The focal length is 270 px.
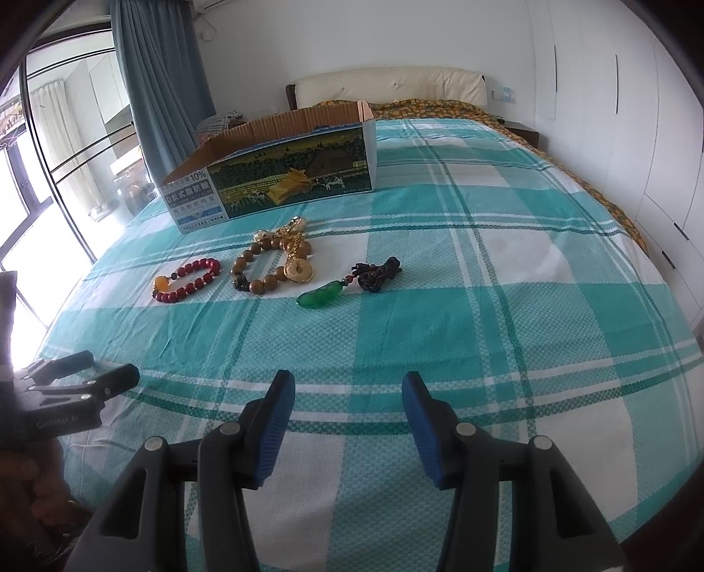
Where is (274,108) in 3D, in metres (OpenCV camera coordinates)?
(-0.676, -1.841, 1.982)

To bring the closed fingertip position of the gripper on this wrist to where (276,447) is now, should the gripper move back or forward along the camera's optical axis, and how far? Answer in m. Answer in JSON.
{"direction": "back", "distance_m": 0.045}

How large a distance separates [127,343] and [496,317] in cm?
31.0

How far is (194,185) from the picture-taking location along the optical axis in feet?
0.893

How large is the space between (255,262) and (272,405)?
0.576 feet

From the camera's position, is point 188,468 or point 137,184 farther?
point 137,184

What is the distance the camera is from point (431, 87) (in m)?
1.632

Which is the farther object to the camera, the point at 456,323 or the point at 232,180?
the point at 232,180

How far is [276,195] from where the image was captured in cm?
29.6

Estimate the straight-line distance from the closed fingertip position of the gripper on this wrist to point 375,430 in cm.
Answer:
2.9

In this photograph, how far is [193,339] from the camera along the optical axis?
0.607ft

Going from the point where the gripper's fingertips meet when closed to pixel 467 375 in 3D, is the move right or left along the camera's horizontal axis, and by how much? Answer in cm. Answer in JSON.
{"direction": "right", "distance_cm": 6.4}

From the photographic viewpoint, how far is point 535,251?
0.619ft

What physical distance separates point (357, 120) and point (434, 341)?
1.341ft

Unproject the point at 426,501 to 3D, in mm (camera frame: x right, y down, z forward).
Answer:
(36, 88, 94)

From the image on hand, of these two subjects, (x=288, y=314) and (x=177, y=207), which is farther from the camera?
(x=177, y=207)

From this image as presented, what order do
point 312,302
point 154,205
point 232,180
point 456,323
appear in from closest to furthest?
1. point 456,323
2. point 312,302
3. point 232,180
4. point 154,205

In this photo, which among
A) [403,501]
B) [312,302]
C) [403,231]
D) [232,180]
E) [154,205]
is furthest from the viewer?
[154,205]

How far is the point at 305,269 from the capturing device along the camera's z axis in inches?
8.10

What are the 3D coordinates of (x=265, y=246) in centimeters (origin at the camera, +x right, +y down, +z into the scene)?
(-7.7, -5.5, 24.6)

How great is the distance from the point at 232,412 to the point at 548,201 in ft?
1.231

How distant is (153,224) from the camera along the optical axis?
0.400m

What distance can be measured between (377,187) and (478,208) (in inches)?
4.84

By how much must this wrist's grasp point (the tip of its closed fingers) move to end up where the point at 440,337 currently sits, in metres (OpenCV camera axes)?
(0.054, -0.017, 0.024)

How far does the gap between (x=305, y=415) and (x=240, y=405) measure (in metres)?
0.041

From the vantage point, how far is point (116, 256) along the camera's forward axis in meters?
0.349

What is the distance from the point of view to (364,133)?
24.6cm
